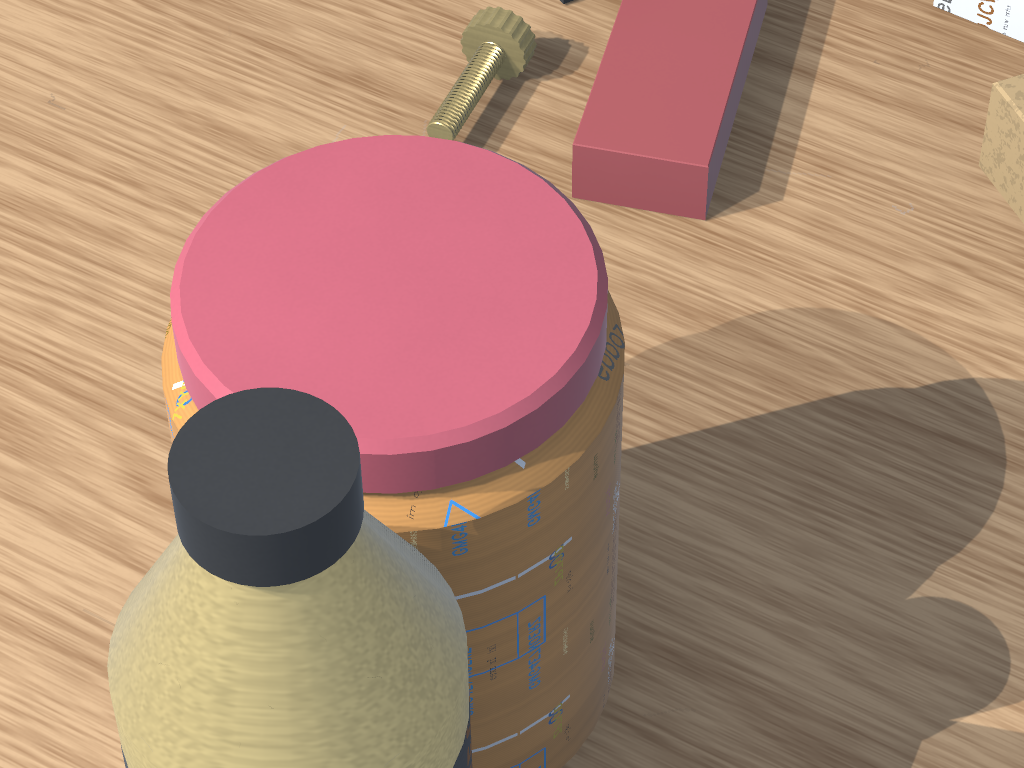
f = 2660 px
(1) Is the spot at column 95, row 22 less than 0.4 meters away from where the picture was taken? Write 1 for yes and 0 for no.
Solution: 0
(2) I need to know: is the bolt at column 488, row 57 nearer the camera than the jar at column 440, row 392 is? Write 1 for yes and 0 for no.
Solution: 0
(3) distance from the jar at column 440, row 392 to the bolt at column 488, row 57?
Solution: Just about 0.244 meters.
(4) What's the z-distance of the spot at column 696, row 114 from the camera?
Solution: 0.682 meters, roughly.
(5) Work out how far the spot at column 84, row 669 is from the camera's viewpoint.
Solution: I'd estimate 0.593 meters.
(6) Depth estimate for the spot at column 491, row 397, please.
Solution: It's 0.479 meters away.
